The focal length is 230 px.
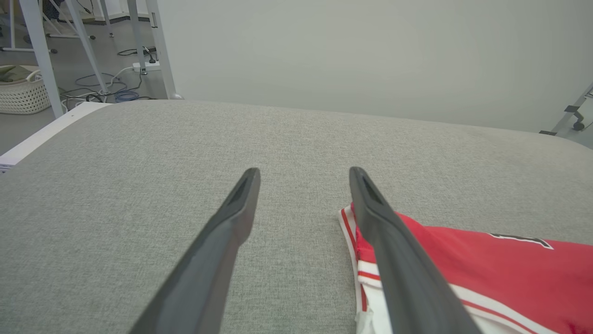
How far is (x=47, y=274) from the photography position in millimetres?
162

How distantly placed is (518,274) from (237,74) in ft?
2.150

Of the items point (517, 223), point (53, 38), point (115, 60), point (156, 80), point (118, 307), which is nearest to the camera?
point (118, 307)

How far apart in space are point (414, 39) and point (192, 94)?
615mm

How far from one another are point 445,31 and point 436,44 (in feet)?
0.103

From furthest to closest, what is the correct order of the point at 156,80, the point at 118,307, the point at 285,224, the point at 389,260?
the point at 156,80 → the point at 285,224 → the point at 118,307 → the point at 389,260

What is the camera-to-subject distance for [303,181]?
0.260 metres

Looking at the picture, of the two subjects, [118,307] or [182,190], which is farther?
[182,190]

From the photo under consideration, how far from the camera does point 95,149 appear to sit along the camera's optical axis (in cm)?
27.8

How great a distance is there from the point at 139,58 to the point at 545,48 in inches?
71.97

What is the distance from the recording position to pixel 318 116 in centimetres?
41.2

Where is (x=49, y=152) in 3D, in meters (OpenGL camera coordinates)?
(-0.318, 0.009, -0.276)

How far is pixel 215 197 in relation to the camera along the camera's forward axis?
0.231 m

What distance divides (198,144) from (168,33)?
0.451m

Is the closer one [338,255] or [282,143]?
[338,255]

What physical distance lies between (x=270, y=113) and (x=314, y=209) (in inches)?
8.72

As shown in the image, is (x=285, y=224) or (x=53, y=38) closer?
(x=285, y=224)

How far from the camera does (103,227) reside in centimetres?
19.6

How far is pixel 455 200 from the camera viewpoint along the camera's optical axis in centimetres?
26.0

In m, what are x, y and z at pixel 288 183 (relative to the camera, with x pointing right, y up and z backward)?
(-0.008, -0.027, -0.256)

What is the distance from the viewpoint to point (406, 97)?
25.00 inches

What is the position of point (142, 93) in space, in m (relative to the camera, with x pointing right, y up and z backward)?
(-0.814, 0.352, -1.182)

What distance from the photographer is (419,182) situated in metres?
0.279
